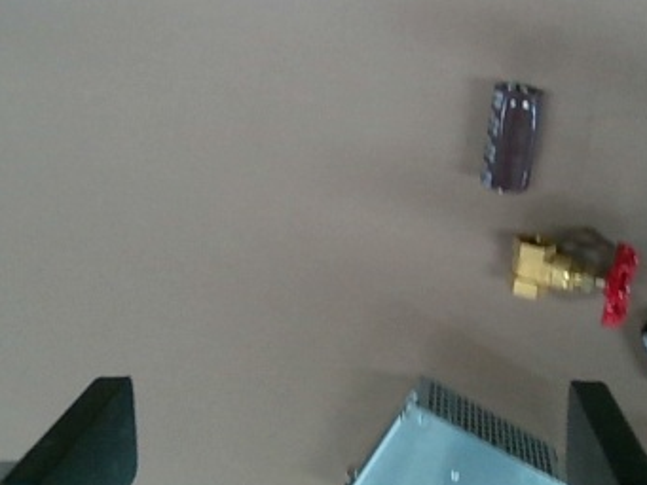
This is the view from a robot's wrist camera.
Question: In the tool frame, what's the up-or-down component of the offset to the dark brown electrolytic capacitor seen at 515,101 from the tool axis? Give it in mm.
Answer: Up: 63 millimeters

Question: how far in front of the tool tip is the dark brown electrolytic capacitor seen at 515,101, along the approach
Give it in mm.
Answer: About 271 millimeters

Question: Is the dark brown electrolytic capacitor seen at 515,101 left or right of the gripper, and by how much? Give it in mm.
Answer: Right: 79 millimeters

